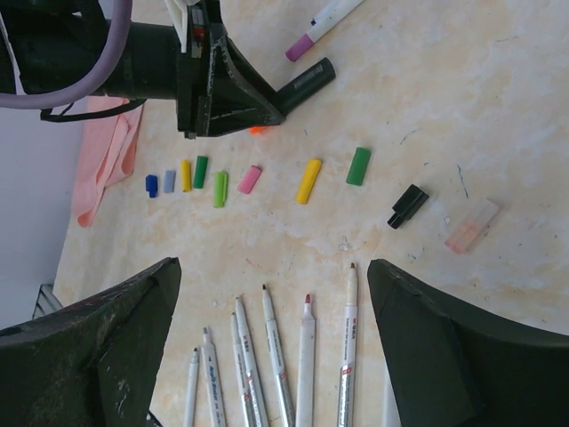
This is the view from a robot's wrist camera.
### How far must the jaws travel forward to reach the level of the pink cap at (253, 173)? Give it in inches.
roughly 7.4 inches

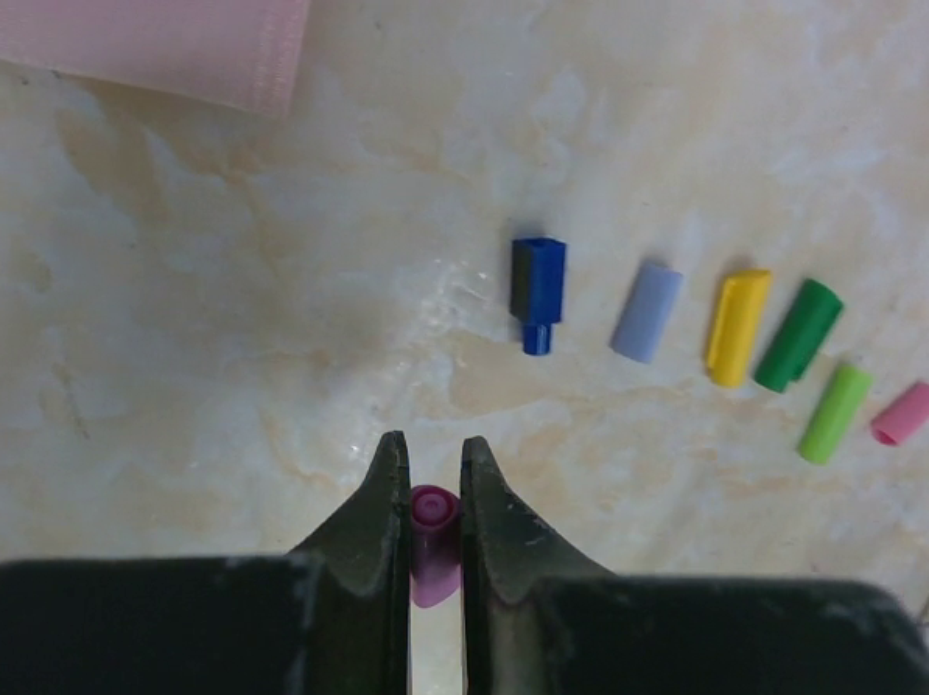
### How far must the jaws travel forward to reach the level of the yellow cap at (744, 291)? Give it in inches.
roughly 2.8 inches

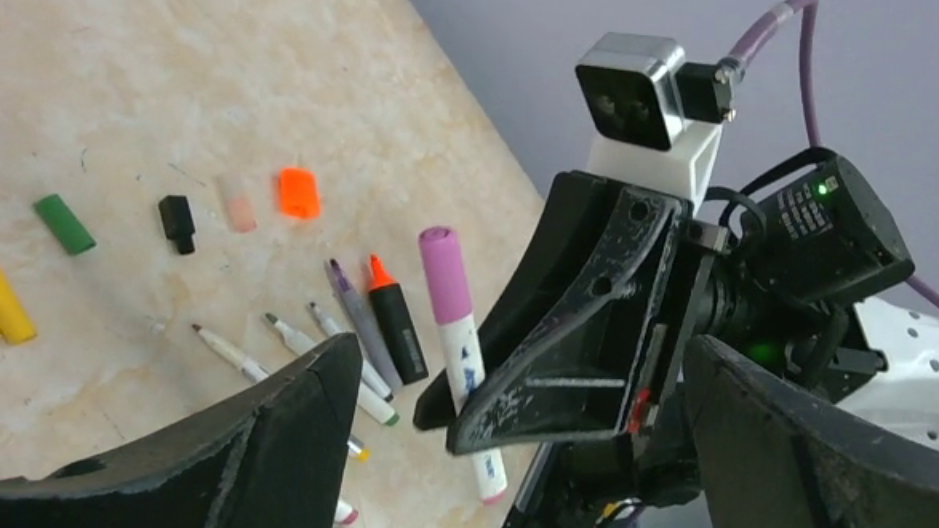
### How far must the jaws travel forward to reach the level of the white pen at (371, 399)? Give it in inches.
roughly 4.8 inches

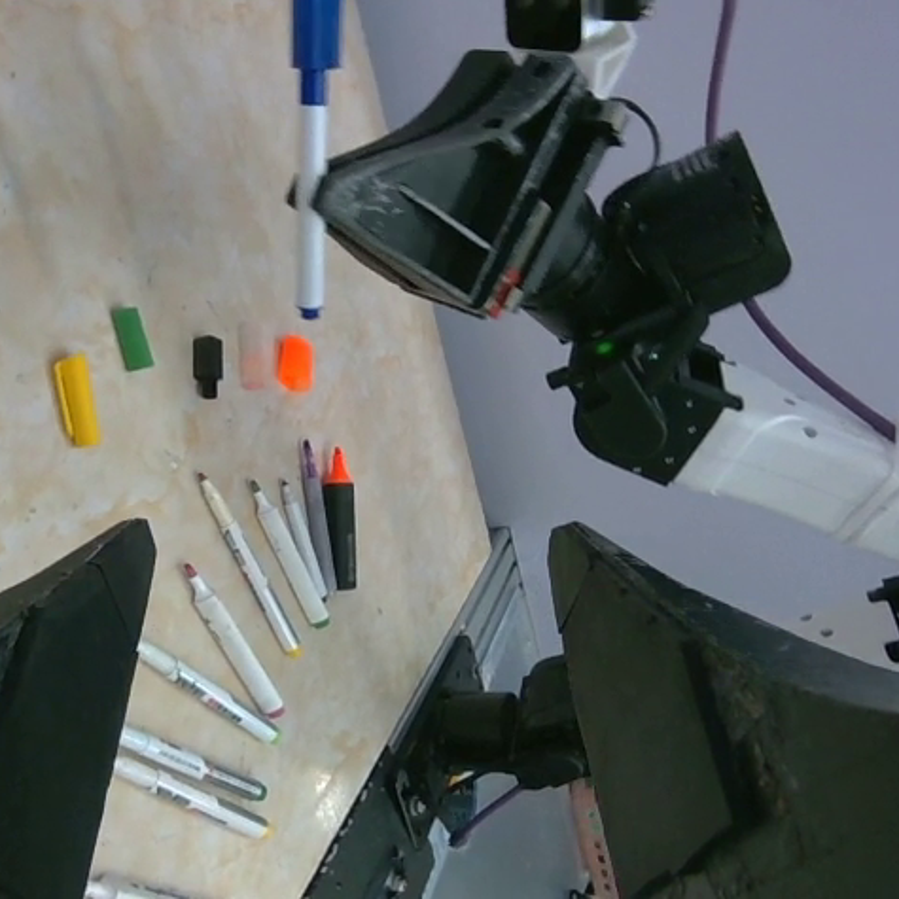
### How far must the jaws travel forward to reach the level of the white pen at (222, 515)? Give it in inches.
roughly 6.0 inches

